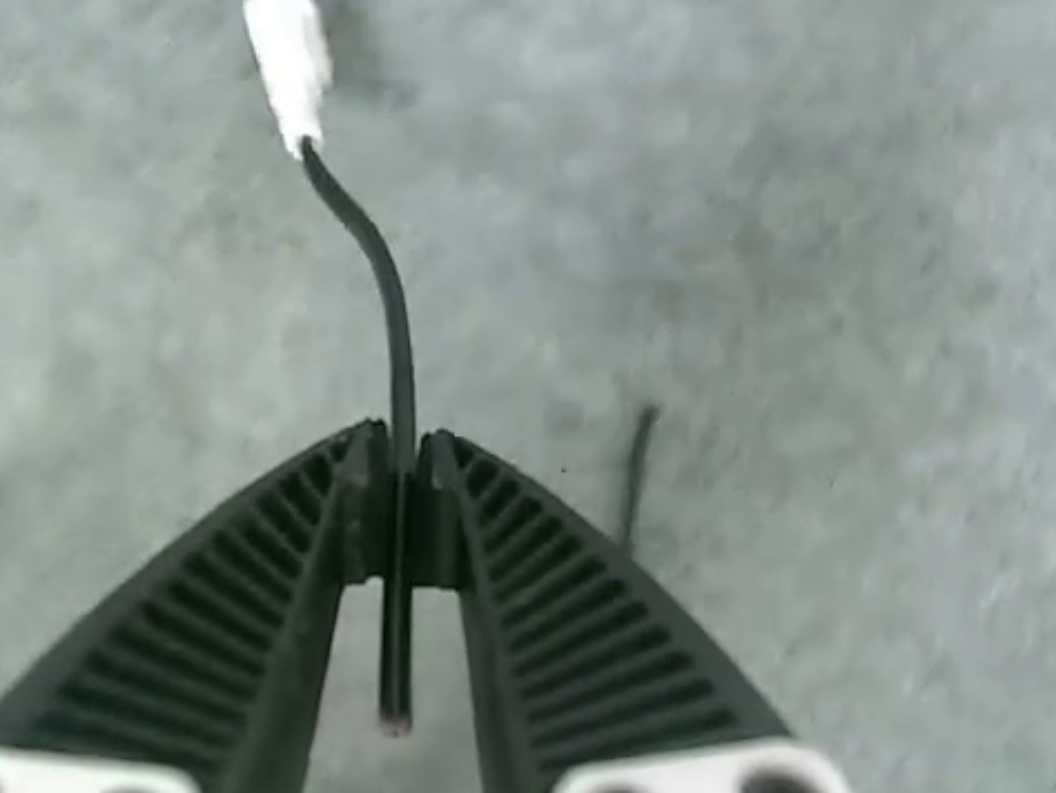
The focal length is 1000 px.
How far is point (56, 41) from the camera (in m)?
0.23
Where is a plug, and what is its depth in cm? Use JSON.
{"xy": [290, 63], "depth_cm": 22.4}
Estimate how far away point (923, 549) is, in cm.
30.3
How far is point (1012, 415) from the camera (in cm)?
30.6
